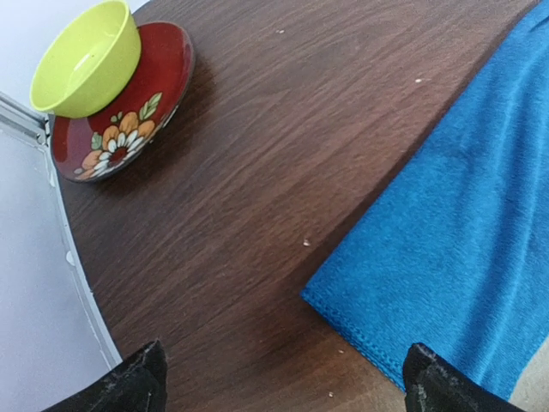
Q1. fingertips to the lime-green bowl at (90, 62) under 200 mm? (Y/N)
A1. N

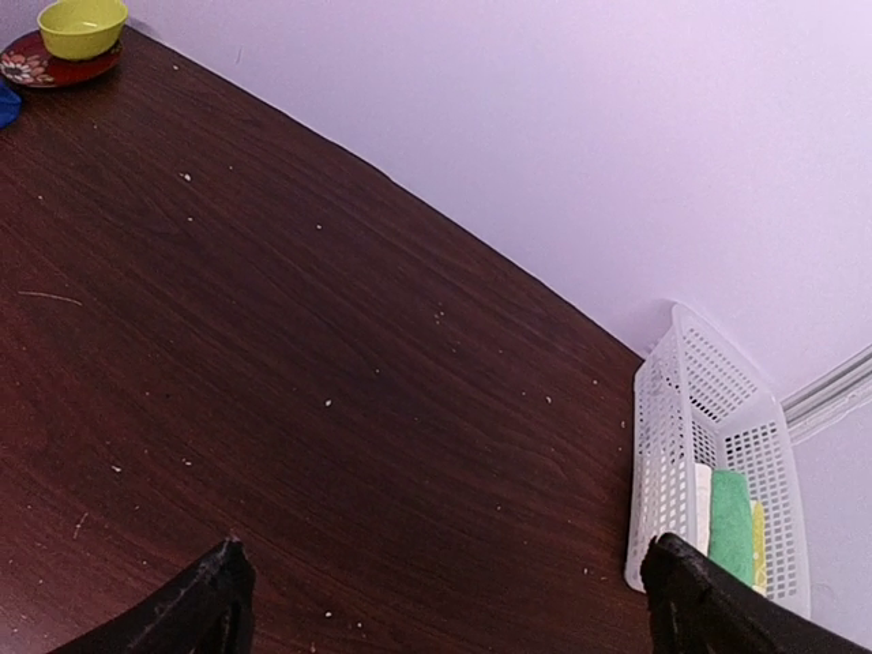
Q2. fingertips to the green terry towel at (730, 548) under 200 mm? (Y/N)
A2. N

